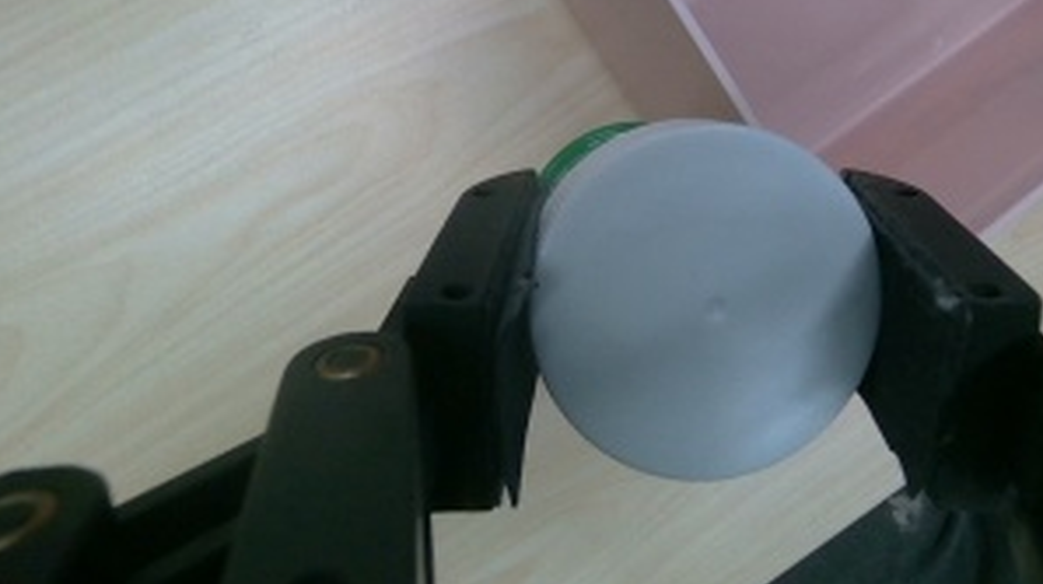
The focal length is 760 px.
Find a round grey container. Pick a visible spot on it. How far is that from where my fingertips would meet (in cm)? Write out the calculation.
Where the fingertips would meet: at (681, 232), depth ≈ 11.4 cm
Round grey container: at (705, 274), depth ≈ 8.4 cm
Ahead = object depth - fingertip depth = 8.4 - 11.4 = -3.0 cm
Right of the fingertips ≈ 0.0 cm
Down from the fingertips ≈ 0.3 cm
Total distance = √(ahead² + right² + down²) = √((-3.0)² + 0.0² + 0.3²) = 3.0 cm
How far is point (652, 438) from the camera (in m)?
0.084
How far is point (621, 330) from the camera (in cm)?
8.4
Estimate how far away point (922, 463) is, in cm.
7.8
